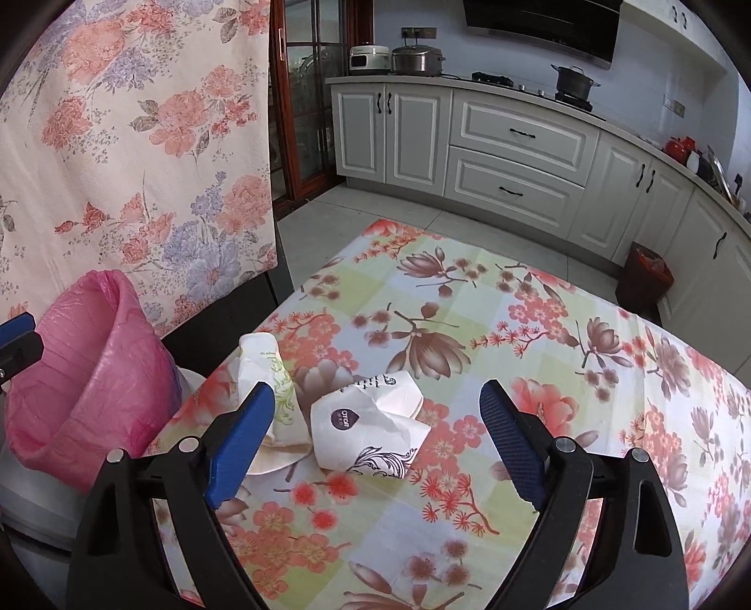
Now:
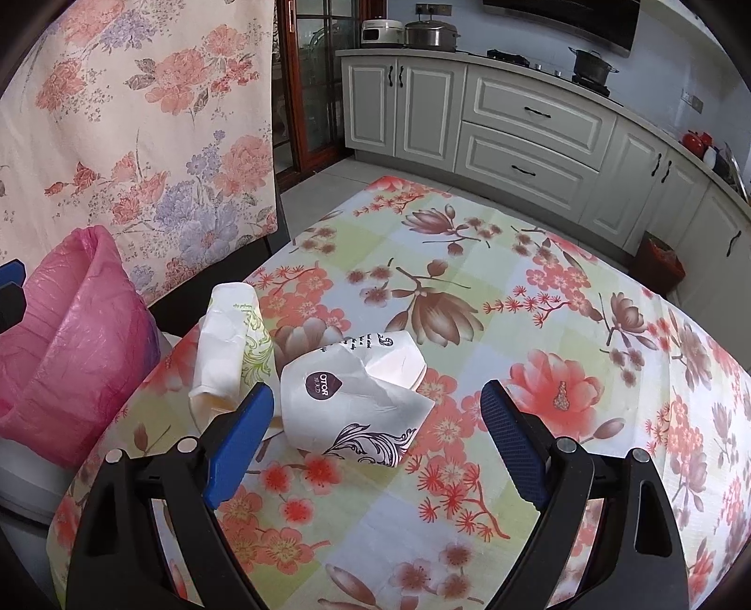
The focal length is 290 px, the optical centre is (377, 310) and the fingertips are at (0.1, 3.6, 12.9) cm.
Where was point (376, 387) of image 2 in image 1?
[385, 418]
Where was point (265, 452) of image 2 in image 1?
[293, 473]
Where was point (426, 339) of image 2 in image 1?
[422, 374]
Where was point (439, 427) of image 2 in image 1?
[436, 446]
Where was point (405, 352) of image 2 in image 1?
[405, 388]
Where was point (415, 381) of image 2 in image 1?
[414, 411]
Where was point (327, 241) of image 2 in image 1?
[332, 288]
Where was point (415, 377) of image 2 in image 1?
[414, 408]
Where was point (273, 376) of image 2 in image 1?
[297, 411]
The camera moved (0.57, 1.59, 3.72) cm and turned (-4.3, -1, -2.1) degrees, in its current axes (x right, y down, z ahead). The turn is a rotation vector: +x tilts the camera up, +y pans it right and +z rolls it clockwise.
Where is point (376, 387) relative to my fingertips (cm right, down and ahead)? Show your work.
Match in image 1: (385, 418)
Lens distortion: too large to triangulate
Depth ≈ 12.1 cm
Right of the camera = (x − centre x) × depth ÷ focal length = (376 − 377) × 12.1 ÷ 290 = 0.0 cm
Down from the camera = (y − centre y) × depth ÷ focal length = (387 − 310) × 12.1 ÷ 290 = 3.2 cm
From the fingertips = (right, down, depth) − fingertips = (0.0, 3.2, 12.1) − (0.1, 3.6, 12.9) = (-0.1, -0.4, -0.8) cm
Is that point where the fingertips would close? yes
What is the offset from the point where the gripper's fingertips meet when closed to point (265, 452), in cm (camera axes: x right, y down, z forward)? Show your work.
Match in image 1: (293, 473)
Lens distortion: large, but it mostly cancels out here
Corrected for the turn = (293, 473) rotated by (4.3, 1, 2.1) degrees = (296, 442)
Parallax in x = 296 − 265 = 31 px
Pixels from centre = 296 − 377 = -81 px
Depth = (focal length × move right − pixels from centre × move ahead) ÷ parallax = (290 × 0.57 − (-81) × 3.72) ÷ 31 = (165.3 − (-301.32)) ÷ 31 = 466.62 ÷ 31 = 15.1 cm
Right of the camera ≈ -6.7 cm
Down from the camera ≈ 8.7 cm
From the fingertips = (right, down, depth) − fingertips = (-6.7, 8.7, 15.1) − (0.1, 3.6, 12.9) = (-6.8, 5.1, 2.2) cm
Is that point where the fingertips would close? no
